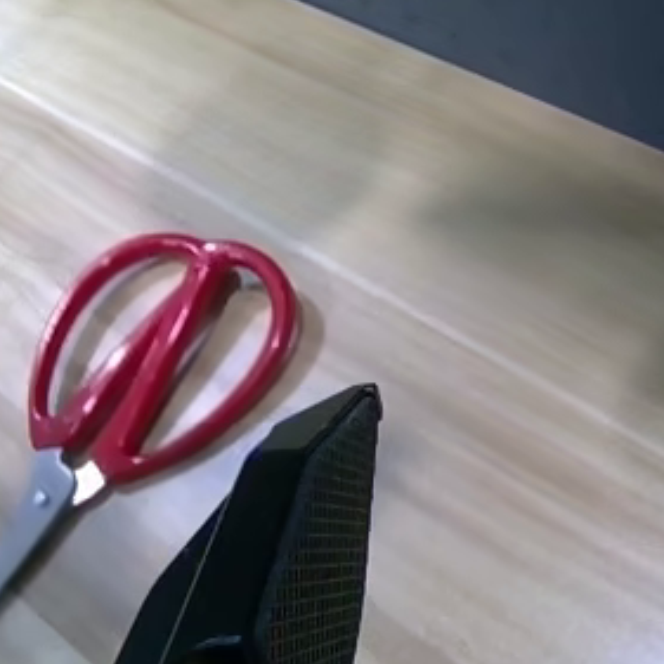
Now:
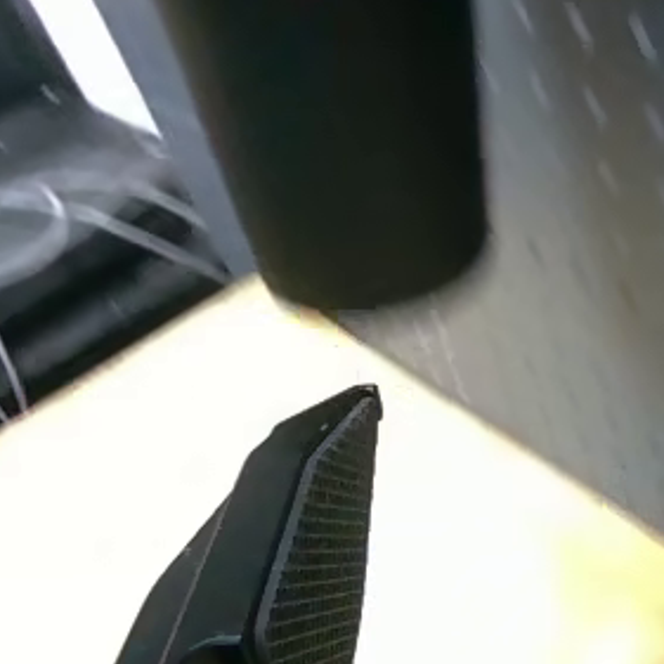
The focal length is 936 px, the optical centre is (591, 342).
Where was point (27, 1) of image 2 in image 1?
out of view
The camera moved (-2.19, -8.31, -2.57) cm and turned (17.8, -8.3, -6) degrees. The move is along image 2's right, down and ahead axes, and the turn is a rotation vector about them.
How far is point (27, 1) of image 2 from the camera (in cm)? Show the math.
Match in image 1: out of view, so can't triangulate
Depth ≈ 102.2 cm
